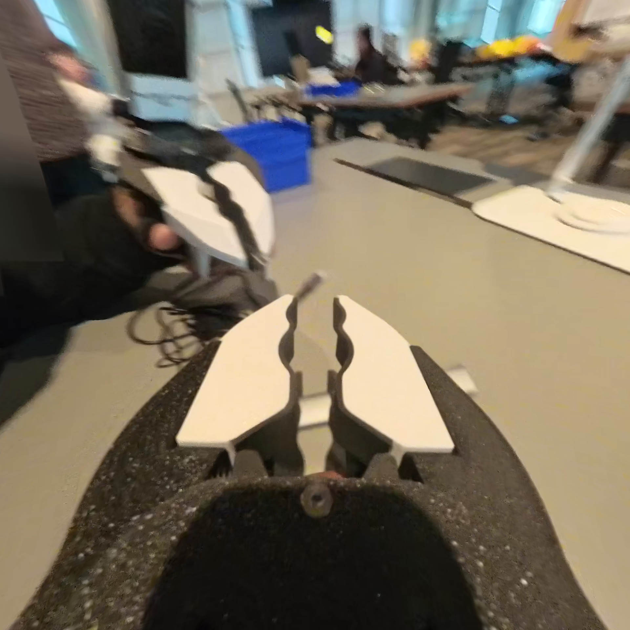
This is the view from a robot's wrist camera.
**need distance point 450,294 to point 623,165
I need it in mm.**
Roughly 3388 millimeters.

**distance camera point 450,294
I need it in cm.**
It's roughly 25.7 centimeters from the lens.

